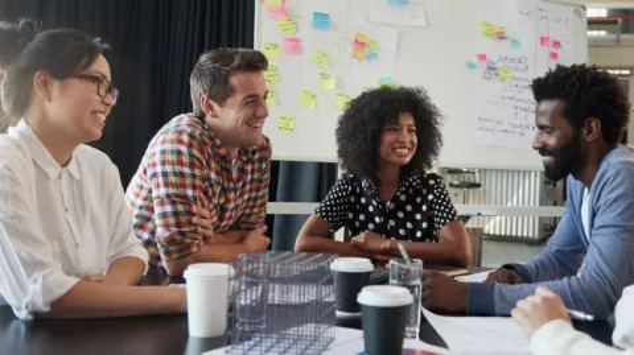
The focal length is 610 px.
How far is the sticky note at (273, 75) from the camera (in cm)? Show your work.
Opposite edges: (272, 64), (272, 84)
Real size ≈ 9.4 cm
Apparent size = 84 − 64 = 20 px
Distance = focal length × real size / apparent size = 610 × 9.4 / 20 = 286.7 cm
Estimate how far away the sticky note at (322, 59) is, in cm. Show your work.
Opposite edges: (320, 49), (320, 67)
Real size ≈ 9.0 cm
Apparent size = 67 − 49 = 18 px
Distance = focal length × real size / apparent size = 610 × 9.0 / 18 = 305.0 cm
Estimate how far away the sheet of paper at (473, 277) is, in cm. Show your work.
Opposite edges: (455, 278), (491, 271)
Real size ≈ 10.3 cm
Apparent size = √((491 − 455)² + (278 − 271)²) = 37 px
Distance = focal length × real size / apparent size = 610 × 10.3 / 37 = 169.8 cm
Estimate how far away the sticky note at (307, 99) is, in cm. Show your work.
Opposite edges: (308, 90), (308, 108)
Real size ≈ 8.9 cm
Apparent size = 108 − 90 = 18 px
Distance = focal length × real size / apparent size = 610 × 8.9 / 18 = 301.6 cm
